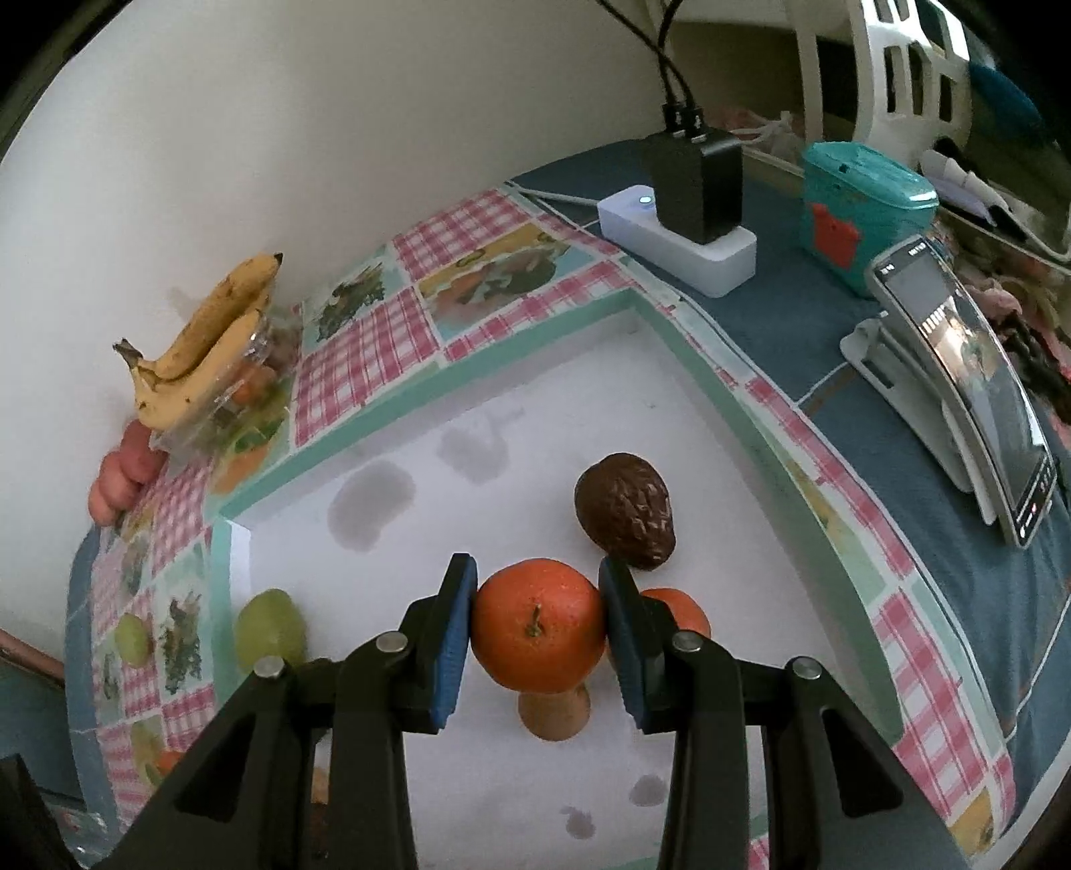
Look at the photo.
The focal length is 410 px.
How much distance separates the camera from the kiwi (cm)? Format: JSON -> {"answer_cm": 12.0}
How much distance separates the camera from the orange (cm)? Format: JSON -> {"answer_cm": 9.5}
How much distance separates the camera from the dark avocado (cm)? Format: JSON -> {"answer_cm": 14.3}
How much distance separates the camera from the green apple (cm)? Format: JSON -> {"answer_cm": 16.2}
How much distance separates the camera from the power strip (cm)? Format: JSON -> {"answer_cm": 21.6}
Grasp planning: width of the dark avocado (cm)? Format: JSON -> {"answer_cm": 3.4}
